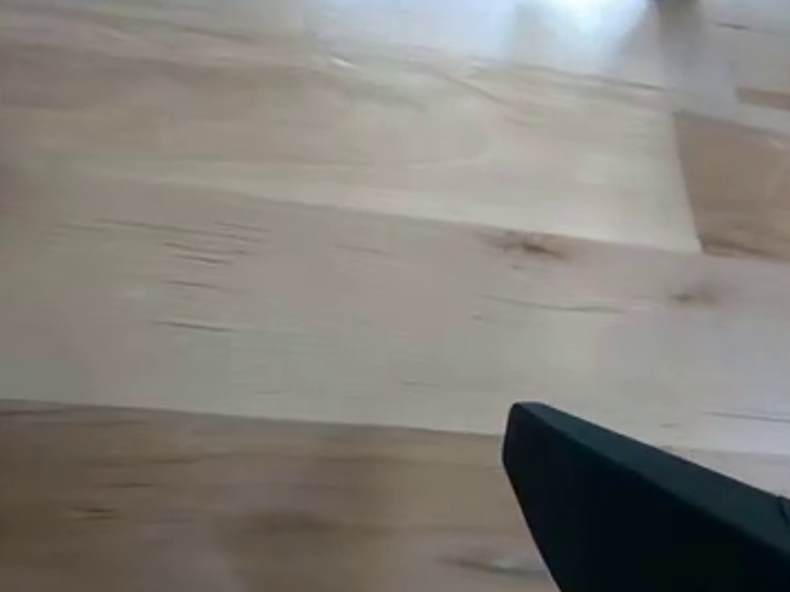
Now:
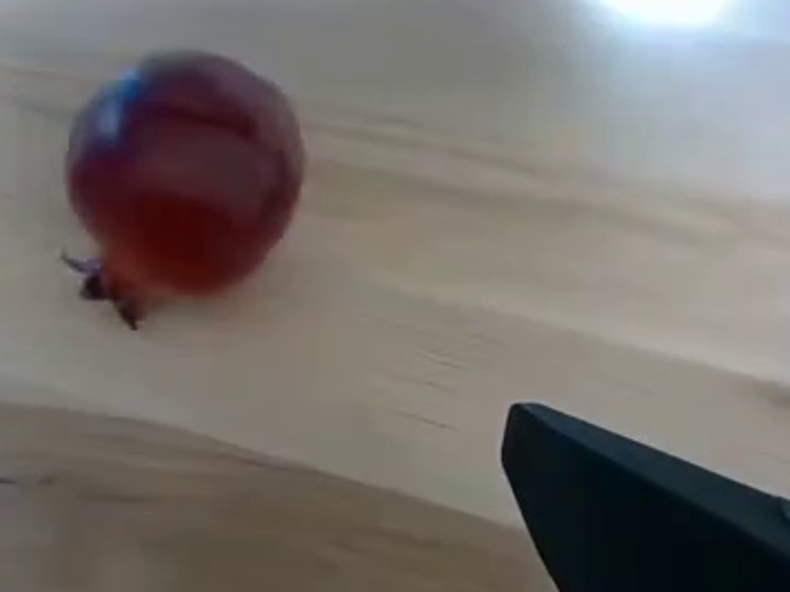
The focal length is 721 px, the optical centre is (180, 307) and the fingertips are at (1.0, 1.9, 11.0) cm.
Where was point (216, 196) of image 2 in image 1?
out of view
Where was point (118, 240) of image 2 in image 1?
out of view
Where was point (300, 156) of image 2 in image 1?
out of view
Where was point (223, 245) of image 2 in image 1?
out of view
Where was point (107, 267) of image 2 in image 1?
out of view
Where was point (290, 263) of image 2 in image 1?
out of view
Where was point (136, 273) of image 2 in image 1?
out of view
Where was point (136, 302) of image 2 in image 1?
out of view
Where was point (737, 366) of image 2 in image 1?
[468, 220]
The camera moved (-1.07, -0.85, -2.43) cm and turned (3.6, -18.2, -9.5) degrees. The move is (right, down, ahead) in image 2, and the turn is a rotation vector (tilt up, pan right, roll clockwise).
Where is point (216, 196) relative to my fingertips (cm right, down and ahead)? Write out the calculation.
In image 1: out of view, so can't triangulate
Depth ≈ 13.3 cm
Right of the camera = (x − centre x) × depth / focal length = (216 − 180) × 13.3 / 721 = 0.7 cm
Down from the camera = (y − centre y) × depth / focal length = (196 − 307) × 13.3 / 721 = -2.0 cm
Offset = (right, down, depth) − fingertips = (0.7, -2.0, 13.3) − (1.0, 1.9, 11.0) = (-0.3, -3.9, 2.3) cm
Between the fingers? no
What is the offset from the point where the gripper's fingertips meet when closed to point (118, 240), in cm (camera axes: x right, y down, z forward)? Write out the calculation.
In image 1: out of view, so can't triangulate
Depth ≈ 13.4 cm
Right of the camera = (x − centre x) × depth / focal length = (118 − 180) × 13.4 / 721 = -1.2 cm
Down from the camera = (y − centre y) × depth / focal length = (240 − 307) × 13.4 / 721 = -1.2 cm
Offset = (right, down, depth) − fingertips = (-1.2, -1.2, 13.4) − (1.0, 1.9, 11.0) = (-2.2, -3.1, 2.4) cm
Between the fingers? no
